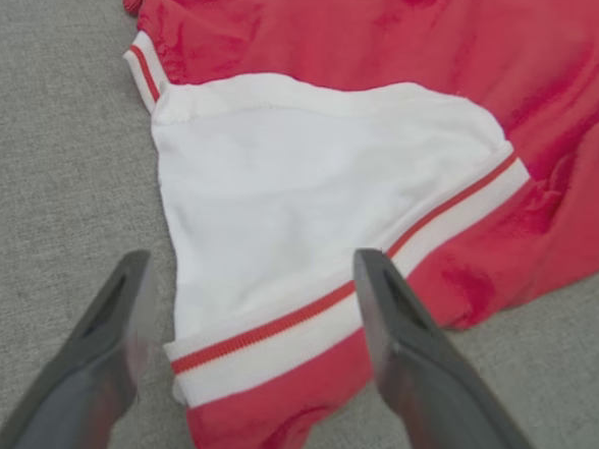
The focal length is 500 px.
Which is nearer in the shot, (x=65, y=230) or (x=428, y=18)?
(x=65, y=230)

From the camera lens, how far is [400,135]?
0.674 feet

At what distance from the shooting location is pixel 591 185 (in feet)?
0.722

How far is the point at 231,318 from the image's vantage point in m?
0.135

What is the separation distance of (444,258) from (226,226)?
0.254 feet

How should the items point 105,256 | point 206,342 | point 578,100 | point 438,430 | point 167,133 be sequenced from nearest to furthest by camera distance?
point 438,430
point 206,342
point 105,256
point 167,133
point 578,100

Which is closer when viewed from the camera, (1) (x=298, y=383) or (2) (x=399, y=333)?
(2) (x=399, y=333)

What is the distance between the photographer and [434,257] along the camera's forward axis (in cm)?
17.8

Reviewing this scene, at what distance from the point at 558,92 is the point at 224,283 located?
8.81 inches

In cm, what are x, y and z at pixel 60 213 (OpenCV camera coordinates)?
(-8.1, -0.4, 16.2)

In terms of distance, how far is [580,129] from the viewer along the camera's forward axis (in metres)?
0.257

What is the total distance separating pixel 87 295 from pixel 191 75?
0.108 meters

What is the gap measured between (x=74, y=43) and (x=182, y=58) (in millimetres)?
50

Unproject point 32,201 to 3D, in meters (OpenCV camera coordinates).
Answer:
(-0.091, -0.008, 0.163)

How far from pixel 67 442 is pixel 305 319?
82 mm

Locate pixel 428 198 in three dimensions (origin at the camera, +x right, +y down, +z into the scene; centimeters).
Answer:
(4.6, -0.9, 18.2)

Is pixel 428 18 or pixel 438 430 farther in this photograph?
pixel 428 18

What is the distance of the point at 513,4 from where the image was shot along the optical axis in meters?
0.308

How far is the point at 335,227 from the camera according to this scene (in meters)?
0.166

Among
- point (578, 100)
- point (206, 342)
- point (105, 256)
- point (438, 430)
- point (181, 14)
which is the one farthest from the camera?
point (578, 100)

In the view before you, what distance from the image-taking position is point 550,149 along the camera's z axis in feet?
0.797

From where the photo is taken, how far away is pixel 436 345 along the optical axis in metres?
0.082
